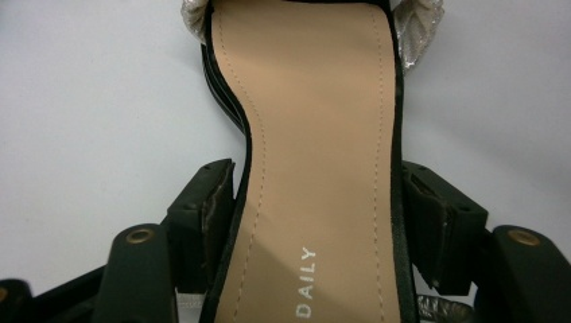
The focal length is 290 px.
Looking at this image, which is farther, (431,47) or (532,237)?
(431,47)

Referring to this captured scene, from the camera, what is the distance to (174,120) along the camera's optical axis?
13.4 centimetres

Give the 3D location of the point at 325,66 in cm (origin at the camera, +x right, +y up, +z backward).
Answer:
(1.6, 3.7, -11.3)

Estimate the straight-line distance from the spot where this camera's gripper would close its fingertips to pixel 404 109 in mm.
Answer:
55

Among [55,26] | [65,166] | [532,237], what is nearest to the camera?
[532,237]

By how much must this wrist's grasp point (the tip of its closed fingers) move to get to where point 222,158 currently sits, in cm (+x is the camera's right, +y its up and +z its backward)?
(-3.6, 1.0, -1.5)

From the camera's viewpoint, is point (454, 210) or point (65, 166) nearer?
point (454, 210)

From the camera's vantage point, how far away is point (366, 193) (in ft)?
0.249

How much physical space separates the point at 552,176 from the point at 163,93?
0.169 m

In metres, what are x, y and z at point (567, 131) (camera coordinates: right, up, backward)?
(0.116, 0.013, -0.119)

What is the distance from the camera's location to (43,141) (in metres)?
0.136

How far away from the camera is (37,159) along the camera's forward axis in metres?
0.134

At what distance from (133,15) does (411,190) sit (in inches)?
6.24

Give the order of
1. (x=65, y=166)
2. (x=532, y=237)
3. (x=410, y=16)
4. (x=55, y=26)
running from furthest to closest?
(x=55, y=26) > (x=65, y=166) > (x=410, y=16) > (x=532, y=237)

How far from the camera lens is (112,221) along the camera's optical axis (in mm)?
124

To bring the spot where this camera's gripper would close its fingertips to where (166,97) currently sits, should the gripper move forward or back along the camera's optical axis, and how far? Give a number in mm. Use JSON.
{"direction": "forward", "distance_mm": 25}

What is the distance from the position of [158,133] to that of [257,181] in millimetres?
78

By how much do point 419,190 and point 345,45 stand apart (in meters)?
0.066

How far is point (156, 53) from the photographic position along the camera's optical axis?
144 millimetres

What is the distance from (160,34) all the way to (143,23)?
0.013m

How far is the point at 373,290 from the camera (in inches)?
2.50

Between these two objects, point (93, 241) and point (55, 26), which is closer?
point (93, 241)

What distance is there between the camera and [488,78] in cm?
12.7

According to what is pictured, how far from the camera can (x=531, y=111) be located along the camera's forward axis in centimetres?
12.2

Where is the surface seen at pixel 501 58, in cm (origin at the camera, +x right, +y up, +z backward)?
(9.7, 4.6, -12.9)

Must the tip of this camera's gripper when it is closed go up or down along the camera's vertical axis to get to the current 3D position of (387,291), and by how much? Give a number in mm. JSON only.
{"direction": "down", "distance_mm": 20}
